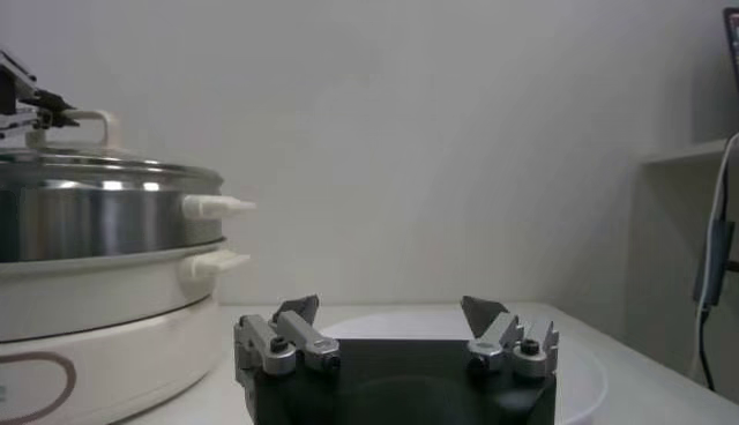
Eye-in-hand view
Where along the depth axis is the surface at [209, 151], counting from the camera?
708 mm

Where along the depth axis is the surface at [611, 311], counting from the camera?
752 mm

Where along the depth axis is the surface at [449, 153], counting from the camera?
723 mm

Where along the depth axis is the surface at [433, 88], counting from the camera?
715 mm

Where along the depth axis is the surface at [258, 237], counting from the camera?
717 mm

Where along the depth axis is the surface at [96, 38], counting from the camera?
689 mm

